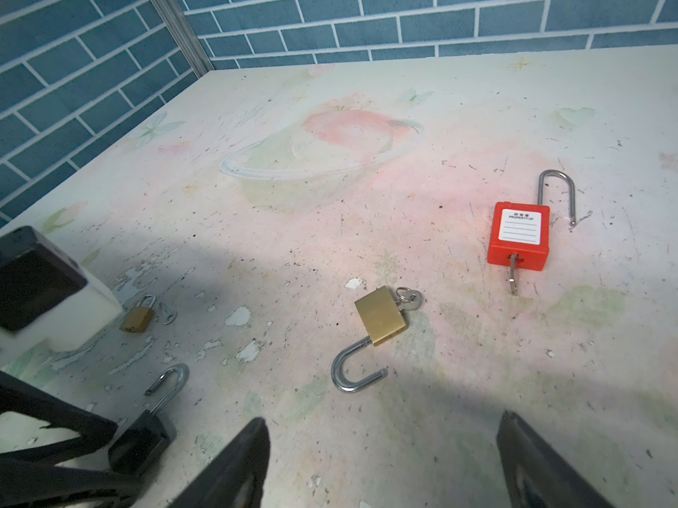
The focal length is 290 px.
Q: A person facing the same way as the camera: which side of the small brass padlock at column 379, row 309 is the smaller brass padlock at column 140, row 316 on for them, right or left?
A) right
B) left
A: B) left
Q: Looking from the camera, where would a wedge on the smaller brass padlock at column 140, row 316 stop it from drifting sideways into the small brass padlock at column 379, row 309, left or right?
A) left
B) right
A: B) right
